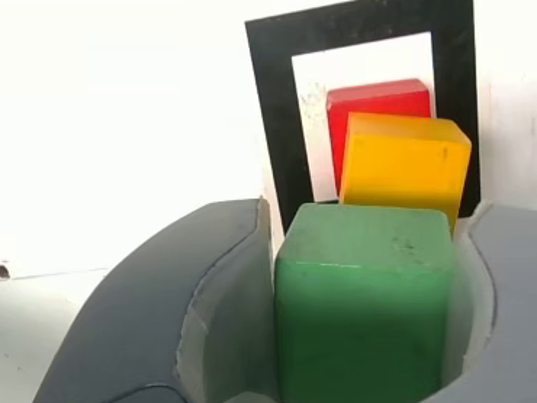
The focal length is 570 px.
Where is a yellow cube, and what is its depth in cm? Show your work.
Position in the image: (407, 161)
Edge pixels: (346, 155), (464, 178)
Size in the image = √((464 − 346)² + (178 − 155)²) = 120 px
True size ≈ 4.0 cm
Depth = focal length × true size / size in the image = 570 × 4.0 / 120 = 19.0 cm
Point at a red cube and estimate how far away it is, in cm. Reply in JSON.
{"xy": [407, 97], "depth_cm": 22.0}
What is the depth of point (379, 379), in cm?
12.8
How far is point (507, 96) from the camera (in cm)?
25.2
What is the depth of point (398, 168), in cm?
18.9
